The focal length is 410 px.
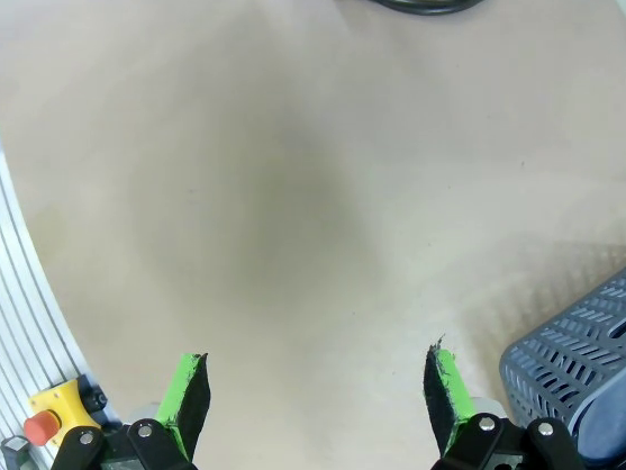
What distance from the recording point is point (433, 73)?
28.2 cm

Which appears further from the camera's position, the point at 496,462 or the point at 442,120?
the point at 442,120

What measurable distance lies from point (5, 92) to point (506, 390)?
1.727 ft

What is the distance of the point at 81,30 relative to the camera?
0.29 m

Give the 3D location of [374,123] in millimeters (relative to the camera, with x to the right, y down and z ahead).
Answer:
(45, -81, 285)

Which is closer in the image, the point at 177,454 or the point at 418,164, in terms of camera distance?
the point at 177,454

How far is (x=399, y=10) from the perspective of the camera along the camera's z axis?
0.28m

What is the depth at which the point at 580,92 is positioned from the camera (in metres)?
0.28

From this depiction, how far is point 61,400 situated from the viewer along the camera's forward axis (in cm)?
39.6

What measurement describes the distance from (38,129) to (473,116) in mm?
366

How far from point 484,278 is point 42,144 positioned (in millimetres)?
385

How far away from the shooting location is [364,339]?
290 millimetres

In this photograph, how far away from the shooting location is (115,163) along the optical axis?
11.59 inches

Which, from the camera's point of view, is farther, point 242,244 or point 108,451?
point 242,244

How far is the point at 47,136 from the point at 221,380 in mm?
257

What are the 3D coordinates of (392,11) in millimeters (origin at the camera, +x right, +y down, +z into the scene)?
(62, -175, 282)

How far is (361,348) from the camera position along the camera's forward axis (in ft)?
0.95

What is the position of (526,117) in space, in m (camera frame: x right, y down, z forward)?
(0.167, -0.093, 0.280)

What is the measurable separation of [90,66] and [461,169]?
12.43 inches

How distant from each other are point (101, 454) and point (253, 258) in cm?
21.8

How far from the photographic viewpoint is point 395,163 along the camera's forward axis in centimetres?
28.5
